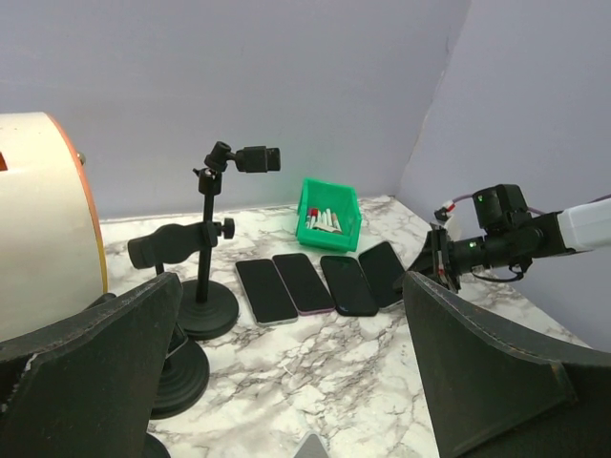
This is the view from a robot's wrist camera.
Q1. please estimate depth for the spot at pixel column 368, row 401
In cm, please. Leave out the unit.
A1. 49.2

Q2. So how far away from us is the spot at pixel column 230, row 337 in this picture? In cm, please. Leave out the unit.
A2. 52.7

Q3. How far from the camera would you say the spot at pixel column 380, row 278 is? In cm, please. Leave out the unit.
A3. 69.0

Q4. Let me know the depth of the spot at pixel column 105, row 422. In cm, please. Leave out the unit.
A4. 9.4

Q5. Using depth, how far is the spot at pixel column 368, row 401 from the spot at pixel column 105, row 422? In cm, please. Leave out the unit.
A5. 45.4

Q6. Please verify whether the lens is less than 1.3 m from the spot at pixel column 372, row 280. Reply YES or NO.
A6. YES

